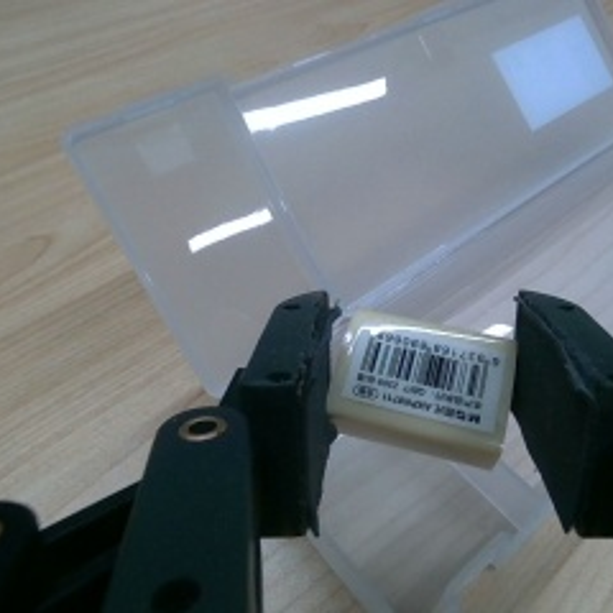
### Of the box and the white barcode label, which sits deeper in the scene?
box

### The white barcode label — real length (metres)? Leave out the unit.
0.024

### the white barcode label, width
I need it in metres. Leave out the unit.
0.014

